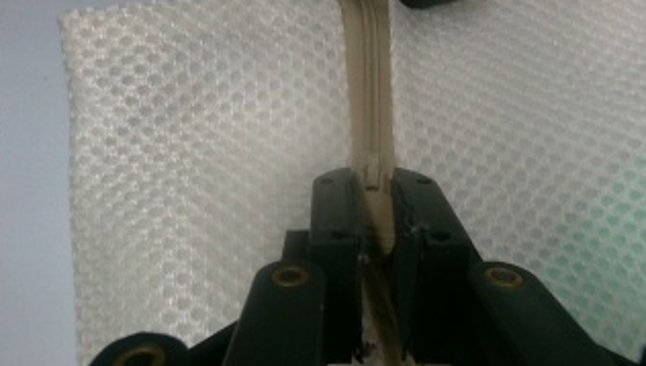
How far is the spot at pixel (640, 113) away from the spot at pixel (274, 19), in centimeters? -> 10.7
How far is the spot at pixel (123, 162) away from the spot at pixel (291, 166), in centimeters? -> 4.4
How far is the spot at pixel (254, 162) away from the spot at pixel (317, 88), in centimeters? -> 2.7
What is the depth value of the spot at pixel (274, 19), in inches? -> 5.0
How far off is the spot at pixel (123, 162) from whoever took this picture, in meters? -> 0.118
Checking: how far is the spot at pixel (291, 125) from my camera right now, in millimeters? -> 122
